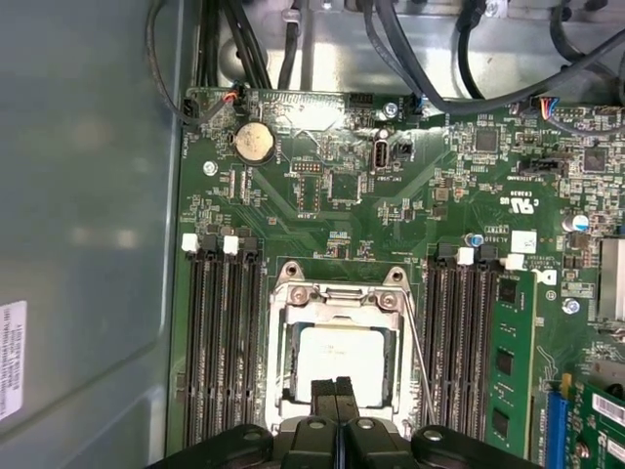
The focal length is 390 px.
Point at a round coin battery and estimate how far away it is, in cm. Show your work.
Location: (253, 143)
Edges: (240, 126), (269, 158)
Size in the image = sqrt((269 - 240)^2 + (158 - 126)^2) = 43 px
True size: about 2.3 cm
Depth = focal length * true size / size in the image = 390 * 2.3 / 43 = 20.9 cm
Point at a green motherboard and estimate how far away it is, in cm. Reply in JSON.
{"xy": [322, 224], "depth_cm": 20.6}
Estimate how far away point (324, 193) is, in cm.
20.6
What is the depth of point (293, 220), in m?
0.206
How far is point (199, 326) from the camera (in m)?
0.202
